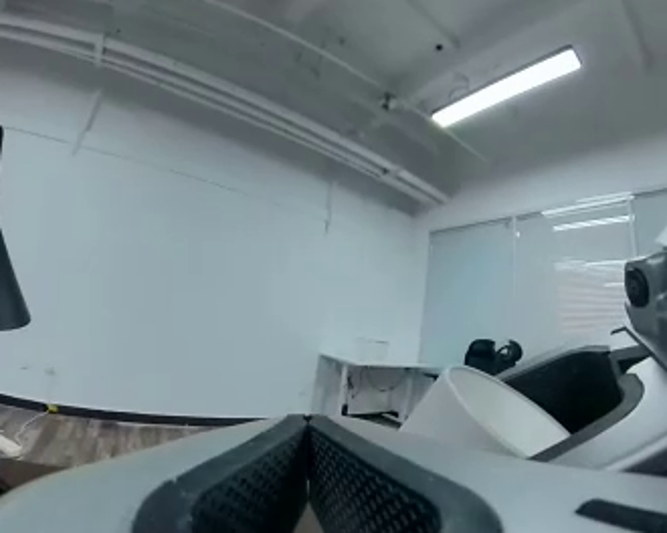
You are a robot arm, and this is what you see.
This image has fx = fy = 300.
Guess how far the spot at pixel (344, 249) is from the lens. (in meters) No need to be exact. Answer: 3.28 meters
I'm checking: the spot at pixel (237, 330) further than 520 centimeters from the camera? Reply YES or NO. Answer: NO
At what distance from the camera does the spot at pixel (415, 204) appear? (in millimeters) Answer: 4020 millimeters
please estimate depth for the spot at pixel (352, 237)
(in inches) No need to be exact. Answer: 132 inches
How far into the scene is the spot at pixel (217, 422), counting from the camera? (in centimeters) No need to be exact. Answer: 234 centimeters
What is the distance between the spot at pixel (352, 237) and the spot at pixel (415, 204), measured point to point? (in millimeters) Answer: 1222 millimeters
